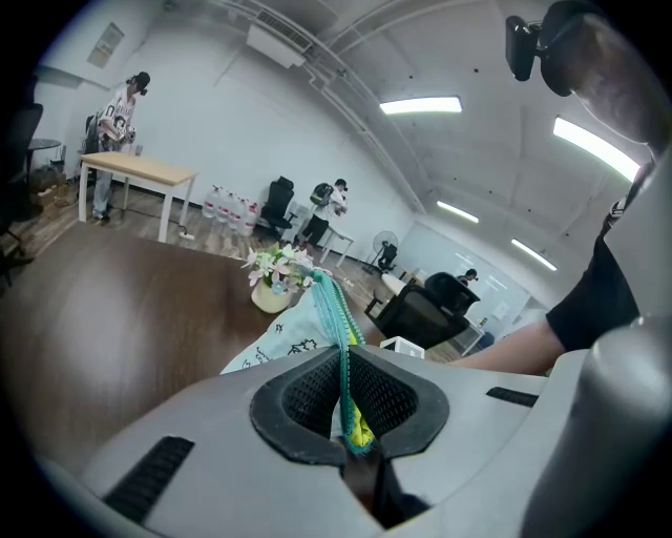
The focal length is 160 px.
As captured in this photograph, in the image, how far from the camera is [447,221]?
4.855m

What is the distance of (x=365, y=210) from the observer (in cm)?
438.1

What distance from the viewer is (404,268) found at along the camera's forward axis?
5.513 m

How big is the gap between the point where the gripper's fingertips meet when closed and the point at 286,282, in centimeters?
34.8

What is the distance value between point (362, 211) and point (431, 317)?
3.999m

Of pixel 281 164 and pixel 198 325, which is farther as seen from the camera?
pixel 281 164

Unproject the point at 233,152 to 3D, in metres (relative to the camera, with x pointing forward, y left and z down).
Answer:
(2.094, 1.886, -2.019)

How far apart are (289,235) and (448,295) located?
10.316ft

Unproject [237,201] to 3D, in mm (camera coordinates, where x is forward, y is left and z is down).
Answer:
(2356, 1804, -1166)

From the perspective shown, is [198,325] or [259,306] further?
[259,306]

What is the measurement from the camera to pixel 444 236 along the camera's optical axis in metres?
4.843

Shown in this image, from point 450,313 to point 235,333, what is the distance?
97.7cm

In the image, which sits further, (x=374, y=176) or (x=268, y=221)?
(x=374, y=176)

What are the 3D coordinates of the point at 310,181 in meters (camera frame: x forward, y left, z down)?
(3.166, 0.678, -1.893)

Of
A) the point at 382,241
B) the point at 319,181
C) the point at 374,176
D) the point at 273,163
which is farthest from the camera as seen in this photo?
the point at 382,241

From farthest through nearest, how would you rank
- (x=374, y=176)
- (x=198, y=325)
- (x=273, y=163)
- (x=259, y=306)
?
(x=374, y=176) → (x=273, y=163) → (x=259, y=306) → (x=198, y=325)

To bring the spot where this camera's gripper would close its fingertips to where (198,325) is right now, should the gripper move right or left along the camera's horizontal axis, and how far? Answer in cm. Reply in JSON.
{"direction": "left", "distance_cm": 32.6}

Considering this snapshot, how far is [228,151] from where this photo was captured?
2.031 m

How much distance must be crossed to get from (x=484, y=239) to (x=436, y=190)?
7.527 ft

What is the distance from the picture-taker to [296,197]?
3.208 metres

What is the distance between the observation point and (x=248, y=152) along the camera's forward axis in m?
2.232

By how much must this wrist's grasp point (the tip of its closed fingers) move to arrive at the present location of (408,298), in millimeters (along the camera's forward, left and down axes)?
(767, -387, 128)

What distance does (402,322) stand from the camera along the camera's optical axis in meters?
0.924

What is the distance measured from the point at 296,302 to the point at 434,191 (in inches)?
202.88

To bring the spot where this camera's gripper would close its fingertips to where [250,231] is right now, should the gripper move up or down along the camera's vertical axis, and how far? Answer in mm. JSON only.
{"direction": "up", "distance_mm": 697}

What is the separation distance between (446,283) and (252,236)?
2929 mm

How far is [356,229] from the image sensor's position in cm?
457.1
